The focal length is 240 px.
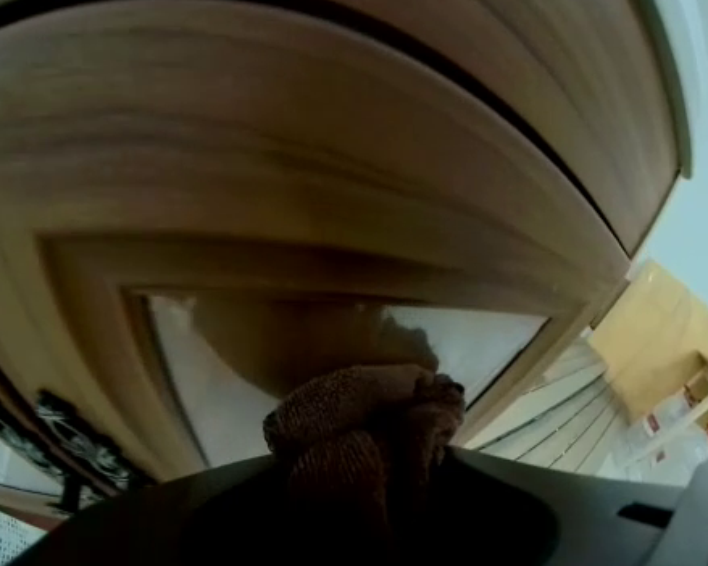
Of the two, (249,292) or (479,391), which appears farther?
(479,391)

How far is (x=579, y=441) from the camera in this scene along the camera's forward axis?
25.90 inches

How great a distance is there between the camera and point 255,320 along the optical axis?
89mm

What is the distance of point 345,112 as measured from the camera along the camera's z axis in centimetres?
3.8

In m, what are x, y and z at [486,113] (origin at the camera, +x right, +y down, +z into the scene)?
(0.025, -0.034, 0.041)

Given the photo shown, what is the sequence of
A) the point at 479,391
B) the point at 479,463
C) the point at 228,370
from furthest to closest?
the point at 479,391 > the point at 228,370 > the point at 479,463

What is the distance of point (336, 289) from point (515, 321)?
9.8 centimetres

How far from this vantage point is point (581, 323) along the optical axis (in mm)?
121

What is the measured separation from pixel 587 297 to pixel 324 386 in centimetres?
14.7

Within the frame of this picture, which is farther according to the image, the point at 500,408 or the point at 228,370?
the point at 500,408

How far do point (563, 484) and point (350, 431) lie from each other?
82 millimetres

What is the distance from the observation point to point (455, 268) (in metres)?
0.095

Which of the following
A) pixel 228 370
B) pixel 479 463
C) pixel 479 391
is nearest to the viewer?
pixel 479 463

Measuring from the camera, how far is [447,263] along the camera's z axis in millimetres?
93

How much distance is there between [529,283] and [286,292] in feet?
0.299

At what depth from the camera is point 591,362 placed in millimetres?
1207

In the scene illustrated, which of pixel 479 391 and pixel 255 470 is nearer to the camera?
pixel 255 470

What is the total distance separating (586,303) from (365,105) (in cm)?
15.4

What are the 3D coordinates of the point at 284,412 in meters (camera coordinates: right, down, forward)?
(-0.030, 0.053, 0.091)

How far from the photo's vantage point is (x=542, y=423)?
2.245 feet

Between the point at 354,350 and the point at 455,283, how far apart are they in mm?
53

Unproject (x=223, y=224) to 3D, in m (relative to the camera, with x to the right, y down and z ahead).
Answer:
(-0.037, -0.017, 0.066)

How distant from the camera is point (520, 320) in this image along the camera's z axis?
0.112 m
